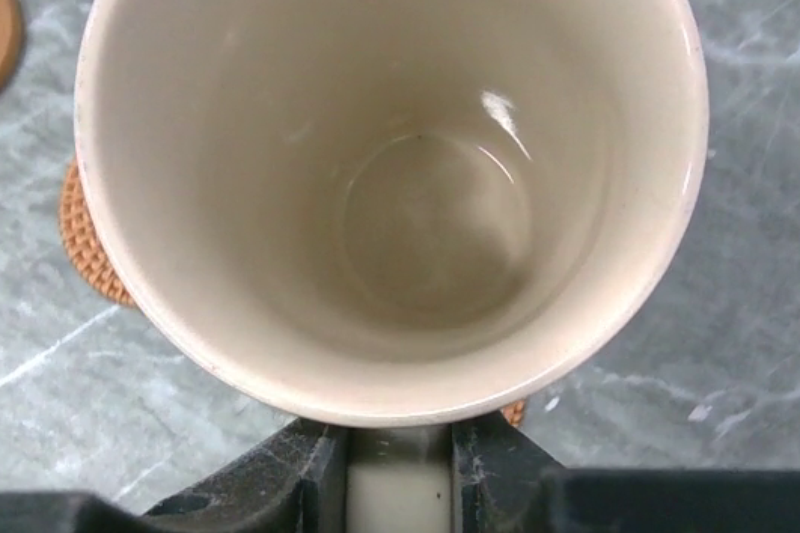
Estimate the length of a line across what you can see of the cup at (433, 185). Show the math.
Physical size ≈ 8.8 cm
Edge pixels: (83, 185), (698, 185)
Apparent size = 698 − 83 = 615 px
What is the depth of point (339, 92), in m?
0.15
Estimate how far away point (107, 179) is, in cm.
9.6
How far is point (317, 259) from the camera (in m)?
0.16
